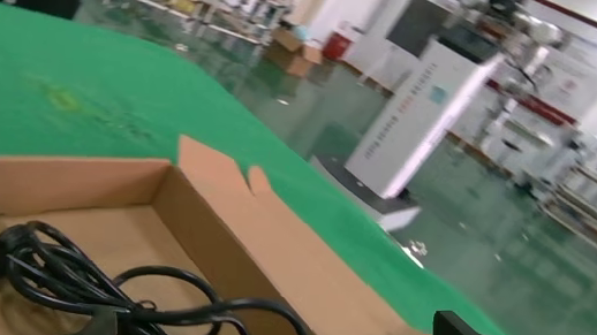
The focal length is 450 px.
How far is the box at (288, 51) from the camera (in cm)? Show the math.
Physical span ~ 57.7 cm
Opposite edges: (273, 42), (311, 67)
Span in the image = sqrt((311 - 273)**2 + (67 - 42)**2) = 45 px
Depth = focal length * physical span / span in the image = 450 * 57.7 / 45 = 577.0 cm
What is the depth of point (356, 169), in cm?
249.8
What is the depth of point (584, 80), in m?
5.432
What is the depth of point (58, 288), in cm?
27.3
